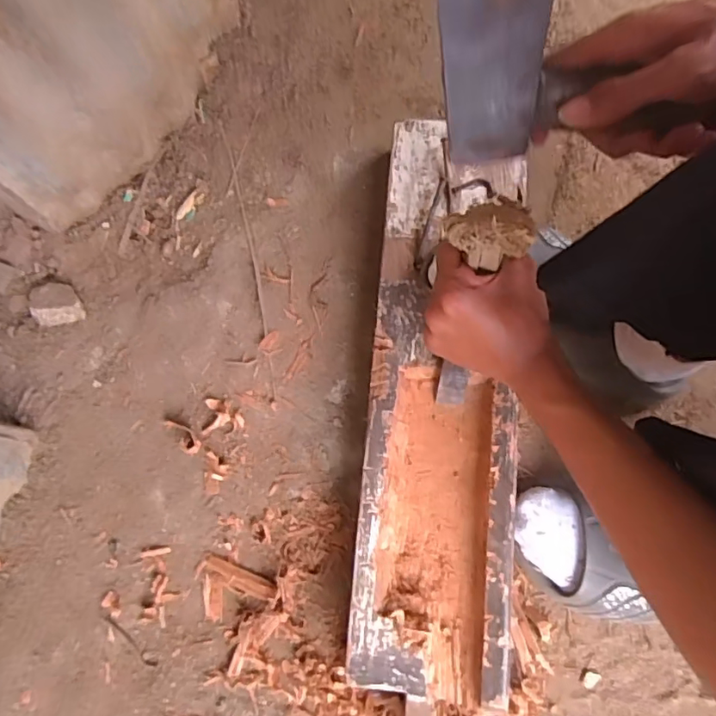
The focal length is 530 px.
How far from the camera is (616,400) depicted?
1.682 feet

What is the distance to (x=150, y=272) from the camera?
0.601 m

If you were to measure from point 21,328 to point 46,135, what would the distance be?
206 mm

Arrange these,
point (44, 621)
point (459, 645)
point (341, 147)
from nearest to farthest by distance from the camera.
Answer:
1. point (459, 645)
2. point (44, 621)
3. point (341, 147)

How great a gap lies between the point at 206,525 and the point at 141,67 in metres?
0.474

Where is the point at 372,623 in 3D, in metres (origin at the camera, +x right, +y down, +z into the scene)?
(0.012, 0.221, 0.442)

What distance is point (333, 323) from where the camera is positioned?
1.853ft

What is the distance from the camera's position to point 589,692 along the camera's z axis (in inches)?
18.85

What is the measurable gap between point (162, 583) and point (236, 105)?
0.541 m

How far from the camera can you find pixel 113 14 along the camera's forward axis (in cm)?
49.4

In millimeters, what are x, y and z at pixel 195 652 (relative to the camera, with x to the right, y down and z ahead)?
(-151, 274, 493)

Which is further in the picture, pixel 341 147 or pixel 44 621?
pixel 341 147

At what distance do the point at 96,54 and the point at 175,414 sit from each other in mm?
352

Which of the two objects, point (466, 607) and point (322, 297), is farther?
point (322, 297)

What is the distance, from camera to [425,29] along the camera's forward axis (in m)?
0.638

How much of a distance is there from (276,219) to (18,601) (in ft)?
1.505

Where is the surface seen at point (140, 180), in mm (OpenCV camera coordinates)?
(-258, -211, 631)

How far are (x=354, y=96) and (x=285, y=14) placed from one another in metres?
0.145

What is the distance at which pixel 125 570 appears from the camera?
1.673 ft

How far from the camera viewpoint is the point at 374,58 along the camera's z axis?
0.626 m

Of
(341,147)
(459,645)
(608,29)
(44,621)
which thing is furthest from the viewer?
(341,147)

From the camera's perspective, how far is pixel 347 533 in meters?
0.520

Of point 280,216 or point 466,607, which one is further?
point 280,216
